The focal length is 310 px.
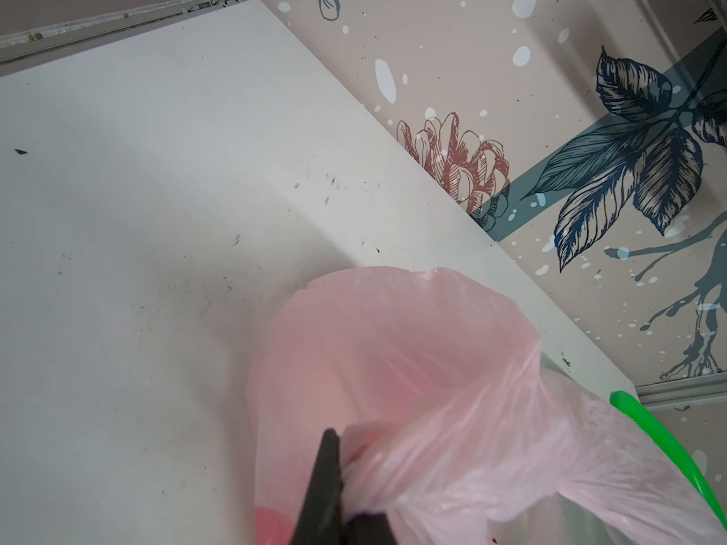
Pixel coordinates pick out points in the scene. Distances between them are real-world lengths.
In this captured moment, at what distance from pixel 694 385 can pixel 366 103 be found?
939 millimetres

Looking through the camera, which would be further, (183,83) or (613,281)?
(613,281)

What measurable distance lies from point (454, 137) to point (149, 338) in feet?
1.768

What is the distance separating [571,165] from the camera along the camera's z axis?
559 mm

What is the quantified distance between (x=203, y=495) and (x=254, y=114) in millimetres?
340

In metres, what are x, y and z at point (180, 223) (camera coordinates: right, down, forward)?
(-0.147, -0.037, 0.240)

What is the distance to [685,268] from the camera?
2.089 feet

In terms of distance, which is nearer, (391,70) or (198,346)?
(198,346)

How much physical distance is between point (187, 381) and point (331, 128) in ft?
1.182

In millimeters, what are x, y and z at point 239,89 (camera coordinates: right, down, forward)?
(-145, -200, 352)

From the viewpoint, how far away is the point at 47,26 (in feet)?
0.909

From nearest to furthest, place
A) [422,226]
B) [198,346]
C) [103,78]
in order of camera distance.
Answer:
[198,346] < [103,78] < [422,226]

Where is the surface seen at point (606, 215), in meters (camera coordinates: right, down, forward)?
(0.433, -0.097, 0.603)

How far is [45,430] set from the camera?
14.9 centimetres

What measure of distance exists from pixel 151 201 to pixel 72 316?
9.5 centimetres

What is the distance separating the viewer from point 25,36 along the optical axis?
0.262 metres

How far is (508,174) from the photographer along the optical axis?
58.7 centimetres

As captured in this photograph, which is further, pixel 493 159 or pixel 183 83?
pixel 493 159

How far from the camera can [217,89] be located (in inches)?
12.93

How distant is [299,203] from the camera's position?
33.8cm

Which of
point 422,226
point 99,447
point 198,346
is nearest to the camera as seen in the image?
point 99,447

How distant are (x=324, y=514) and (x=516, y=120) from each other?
597mm

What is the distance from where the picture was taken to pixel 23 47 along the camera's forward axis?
25.8 centimetres
